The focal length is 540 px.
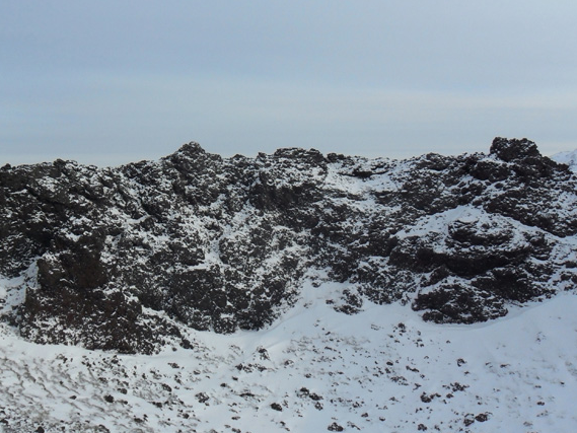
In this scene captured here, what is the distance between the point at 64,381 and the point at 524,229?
28.8m

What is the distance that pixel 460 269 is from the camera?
34880 millimetres

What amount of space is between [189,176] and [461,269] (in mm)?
19553

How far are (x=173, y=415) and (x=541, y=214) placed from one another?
87.0 ft

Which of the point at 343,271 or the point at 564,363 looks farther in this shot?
the point at 343,271

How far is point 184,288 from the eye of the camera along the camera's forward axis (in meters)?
33.1

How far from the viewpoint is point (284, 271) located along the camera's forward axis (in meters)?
36.6

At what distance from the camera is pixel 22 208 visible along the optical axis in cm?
3088

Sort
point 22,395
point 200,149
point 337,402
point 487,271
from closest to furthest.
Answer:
point 22,395, point 337,402, point 487,271, point 200,149

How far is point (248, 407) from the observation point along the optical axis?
27.1 metres

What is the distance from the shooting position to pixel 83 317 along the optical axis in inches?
1137

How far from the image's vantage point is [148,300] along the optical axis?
31.9m

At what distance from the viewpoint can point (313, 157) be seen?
145 ft

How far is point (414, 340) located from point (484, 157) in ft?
52.9

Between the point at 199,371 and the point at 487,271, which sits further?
the point at 487,271

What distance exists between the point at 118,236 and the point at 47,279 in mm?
5673

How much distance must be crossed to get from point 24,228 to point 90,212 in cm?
377

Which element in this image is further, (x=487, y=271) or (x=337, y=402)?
(x=487, y=271)

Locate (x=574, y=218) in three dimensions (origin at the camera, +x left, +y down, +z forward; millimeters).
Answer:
(-18797, 140, 36457)

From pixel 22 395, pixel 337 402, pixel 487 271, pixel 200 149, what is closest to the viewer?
pixel 22 395

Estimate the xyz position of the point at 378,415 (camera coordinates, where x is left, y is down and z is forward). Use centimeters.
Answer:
(-450, 994, 2728)

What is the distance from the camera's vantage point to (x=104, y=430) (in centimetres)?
2219

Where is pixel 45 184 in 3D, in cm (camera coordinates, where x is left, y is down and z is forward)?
(1445, -192, 3181)
